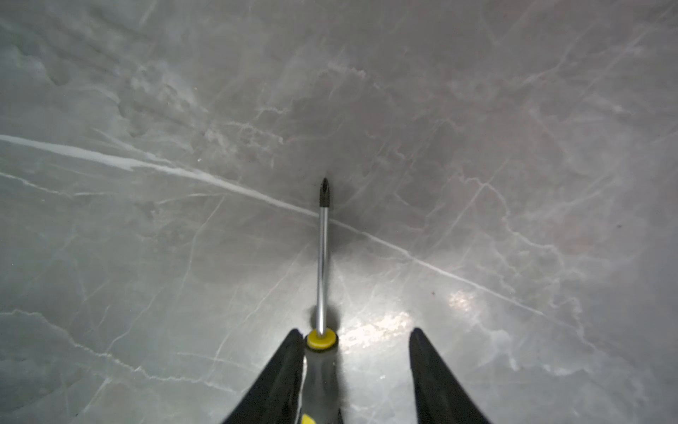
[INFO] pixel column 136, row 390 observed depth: 0.137 meters
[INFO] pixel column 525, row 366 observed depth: 0.130 meters
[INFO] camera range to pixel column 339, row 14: 0.107 meters
